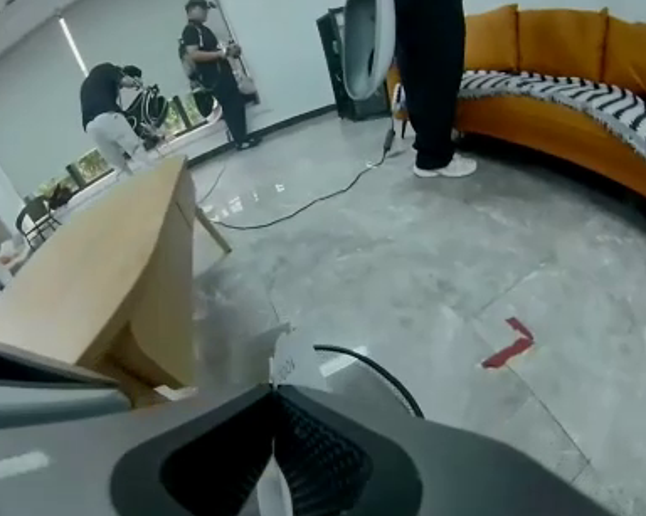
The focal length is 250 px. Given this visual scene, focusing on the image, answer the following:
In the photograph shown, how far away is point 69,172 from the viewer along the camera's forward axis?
83.96 inches

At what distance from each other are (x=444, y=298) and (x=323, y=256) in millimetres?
391

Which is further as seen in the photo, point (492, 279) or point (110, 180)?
point (110, 180)

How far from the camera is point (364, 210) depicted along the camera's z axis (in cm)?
100.0

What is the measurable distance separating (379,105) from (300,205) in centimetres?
161.1

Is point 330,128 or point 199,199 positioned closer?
point 199,199

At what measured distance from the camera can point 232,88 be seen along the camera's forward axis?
2.248m

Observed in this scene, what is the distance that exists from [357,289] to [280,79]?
9.550ft

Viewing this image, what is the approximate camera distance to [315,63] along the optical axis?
2609mm

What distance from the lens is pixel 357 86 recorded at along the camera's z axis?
90.6 cm

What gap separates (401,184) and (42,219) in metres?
3.628

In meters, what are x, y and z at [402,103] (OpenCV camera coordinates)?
(0.458, -0.839, 1.278)

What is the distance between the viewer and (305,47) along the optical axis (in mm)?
2477

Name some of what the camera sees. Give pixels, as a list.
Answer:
- thin white scrap (275,496)

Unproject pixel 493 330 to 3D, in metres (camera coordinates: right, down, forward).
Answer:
(0.383, 0.155, 0.517)

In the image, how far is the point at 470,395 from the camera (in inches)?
16.95

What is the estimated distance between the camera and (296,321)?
0.661m

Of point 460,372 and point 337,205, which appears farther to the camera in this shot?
point 337,205
